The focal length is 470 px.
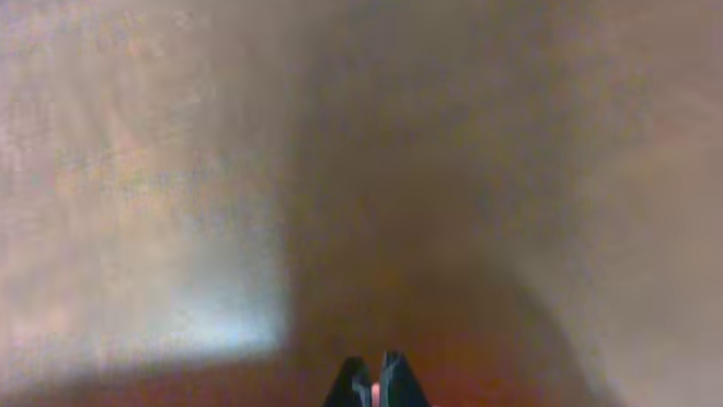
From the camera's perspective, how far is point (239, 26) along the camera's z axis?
0.111 metres

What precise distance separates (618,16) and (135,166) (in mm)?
118

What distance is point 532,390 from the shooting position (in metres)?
0.112

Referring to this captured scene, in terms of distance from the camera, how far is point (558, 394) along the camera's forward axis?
0.367ft

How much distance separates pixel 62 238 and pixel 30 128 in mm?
27

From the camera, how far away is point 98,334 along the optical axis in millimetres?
118

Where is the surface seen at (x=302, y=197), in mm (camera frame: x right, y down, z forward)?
(-14, -1, 112)

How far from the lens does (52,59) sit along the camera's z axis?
0.373 feet

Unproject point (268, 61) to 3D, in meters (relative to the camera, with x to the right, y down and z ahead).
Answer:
(-0.022, -0.033, 0.111)

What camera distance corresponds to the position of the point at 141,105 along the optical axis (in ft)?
0.371

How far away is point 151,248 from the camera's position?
0.379ft

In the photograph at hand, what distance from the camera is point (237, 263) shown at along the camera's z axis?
11.4cm

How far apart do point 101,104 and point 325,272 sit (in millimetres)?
67

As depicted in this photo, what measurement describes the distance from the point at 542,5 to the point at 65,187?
121 mm

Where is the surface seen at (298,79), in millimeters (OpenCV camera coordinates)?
(-15, -29, 111)

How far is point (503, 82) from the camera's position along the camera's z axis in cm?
10.8

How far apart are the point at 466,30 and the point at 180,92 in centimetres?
6.8

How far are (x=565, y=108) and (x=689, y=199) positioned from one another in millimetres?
36
